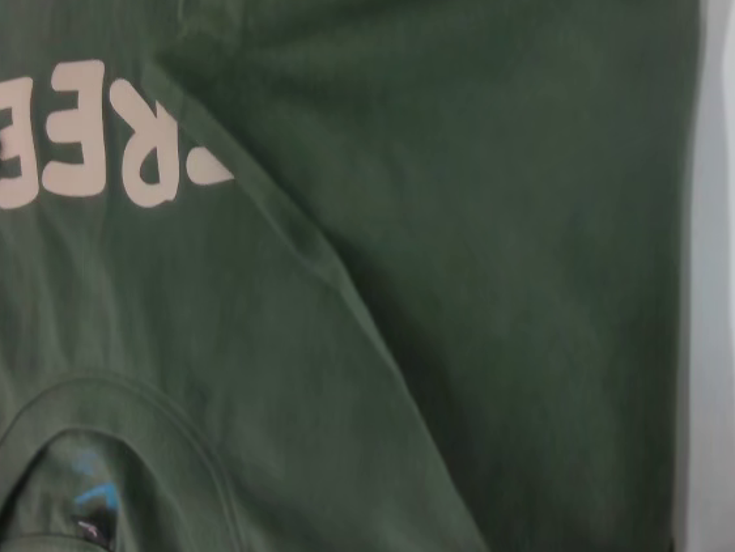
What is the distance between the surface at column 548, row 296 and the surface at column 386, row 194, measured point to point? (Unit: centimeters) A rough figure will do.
6 cm
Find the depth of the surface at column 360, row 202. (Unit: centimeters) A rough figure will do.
25 cm
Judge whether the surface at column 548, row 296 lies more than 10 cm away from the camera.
yes
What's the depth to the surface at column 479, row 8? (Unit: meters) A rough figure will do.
0.23 m
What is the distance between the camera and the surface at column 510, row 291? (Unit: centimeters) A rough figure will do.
22 cm
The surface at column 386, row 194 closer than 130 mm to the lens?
no
